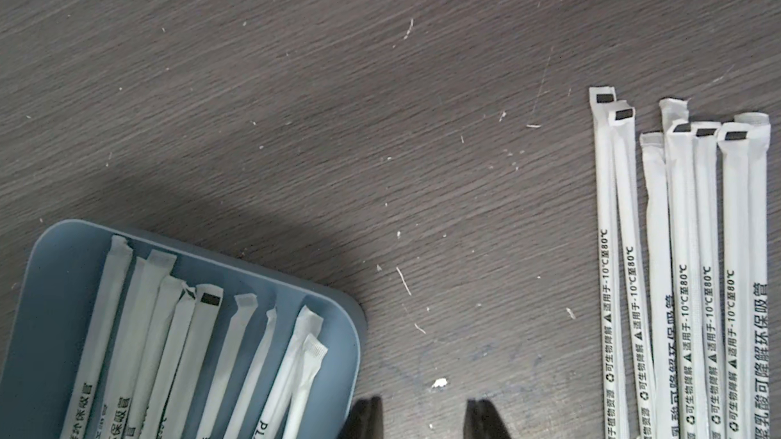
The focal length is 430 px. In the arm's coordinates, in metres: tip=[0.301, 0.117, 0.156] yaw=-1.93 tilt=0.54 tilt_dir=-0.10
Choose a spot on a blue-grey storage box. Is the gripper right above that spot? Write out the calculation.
Blue-grey storage box: pixel (71, 247)
Where the gripper would land: (479, 288)
Error right in the picture ≈ -0.221 m
Error up in the picture ≈ 0.020 m
Picture right, in the arm's axes = (cos(yaw), sin(yaw)) = (cos(-1.93), sin(-1.93)) = (-0.352, -0.936)
Picture up, in the arm's axes = (-sin(yaw), cos(yaw)) = (0.936, -0.352)
Move = error right × picture right + error up × picture up = -0.221 × (-0.352, -0.936) + 0.020 × (0.936, -0.352) = (0.097, 0.200) m
Target = tip + move = (0.301, 0.117) + (0.097, 0.200) = (0.398, 0.317) m
Distance to move = √(0.097² + 0.200²) = 0.222 m
Lined up (within 0.02 m)? 0.222 ≥ 0.02, so no
